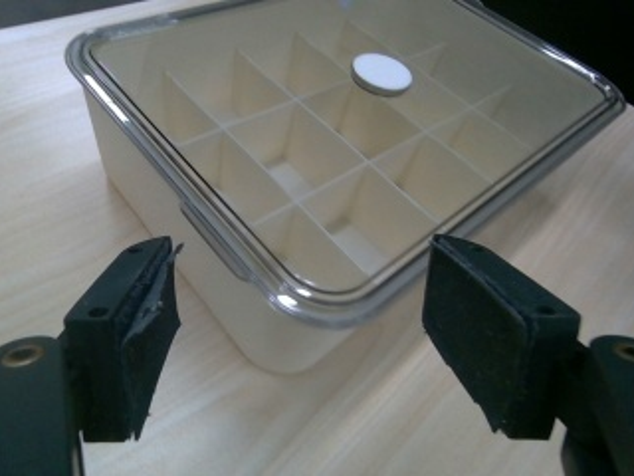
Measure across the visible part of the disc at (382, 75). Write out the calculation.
True size ≈ 3.7 cm
Edge pixels: (352, 60), (409, 88)
Size in pixels = √((409 - 352)² + (88 - 60)²) = 64 px
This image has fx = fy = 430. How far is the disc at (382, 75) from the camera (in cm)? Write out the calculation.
Distance = focal length × true size / size in pixels = 430 × 3.7 / 64 = 24.9 cm
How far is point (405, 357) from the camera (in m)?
0.23
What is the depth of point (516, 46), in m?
0.31
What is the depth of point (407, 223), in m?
0.24
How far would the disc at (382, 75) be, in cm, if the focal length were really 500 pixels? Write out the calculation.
Distance = focal length × true size / size in pixels = 500 × 3.7 / 64 = 28.9 cm
